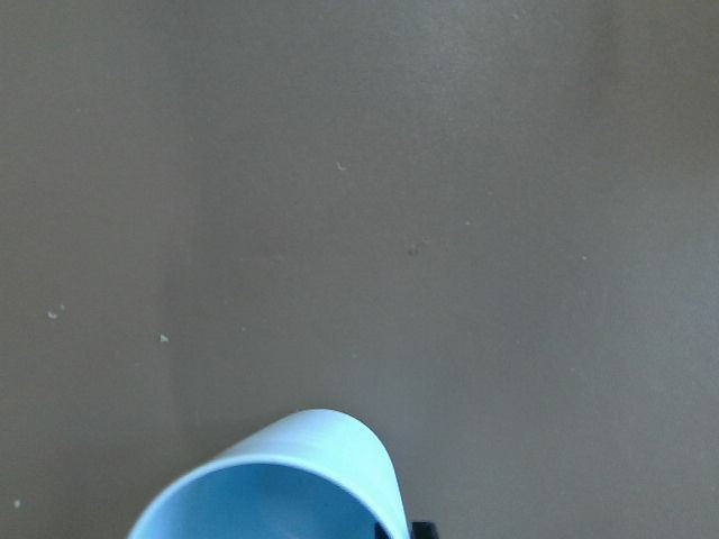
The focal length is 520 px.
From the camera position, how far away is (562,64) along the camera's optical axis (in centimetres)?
20.7

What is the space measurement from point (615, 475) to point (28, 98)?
28.0 cm

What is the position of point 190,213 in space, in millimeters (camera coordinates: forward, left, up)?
(210, 69, 22)

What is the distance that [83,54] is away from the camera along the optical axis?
0.212m

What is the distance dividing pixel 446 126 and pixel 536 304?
0.080m

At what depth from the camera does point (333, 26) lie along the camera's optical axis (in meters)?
0.210

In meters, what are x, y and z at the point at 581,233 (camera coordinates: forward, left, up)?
(0.206, -0.087, 0.014)

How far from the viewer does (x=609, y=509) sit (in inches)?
8.01

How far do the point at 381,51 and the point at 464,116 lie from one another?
0.140 feet

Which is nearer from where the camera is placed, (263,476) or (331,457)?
(331,457)

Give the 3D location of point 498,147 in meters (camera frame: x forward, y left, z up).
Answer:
(0.207, -0.055, 0.048)

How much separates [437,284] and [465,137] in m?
0.060

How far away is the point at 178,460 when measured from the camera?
0.208 m

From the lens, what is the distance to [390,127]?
20.8 cm

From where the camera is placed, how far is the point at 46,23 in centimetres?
21.2

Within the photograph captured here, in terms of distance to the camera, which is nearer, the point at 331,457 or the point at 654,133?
the point at 331,457

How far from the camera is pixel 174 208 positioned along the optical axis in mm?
210

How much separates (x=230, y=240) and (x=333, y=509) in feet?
0.373

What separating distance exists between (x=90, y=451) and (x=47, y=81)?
152 mm

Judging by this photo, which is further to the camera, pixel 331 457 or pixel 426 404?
pixel 426 404

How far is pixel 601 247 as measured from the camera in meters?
0.206
